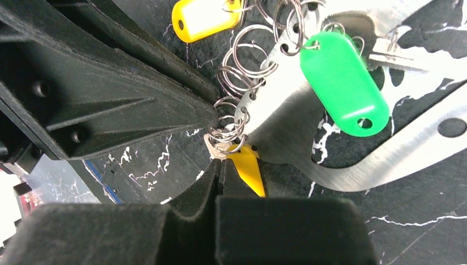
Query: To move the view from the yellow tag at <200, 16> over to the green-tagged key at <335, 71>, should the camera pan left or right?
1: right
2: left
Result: 1
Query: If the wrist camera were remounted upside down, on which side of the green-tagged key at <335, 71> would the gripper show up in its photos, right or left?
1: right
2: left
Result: 1
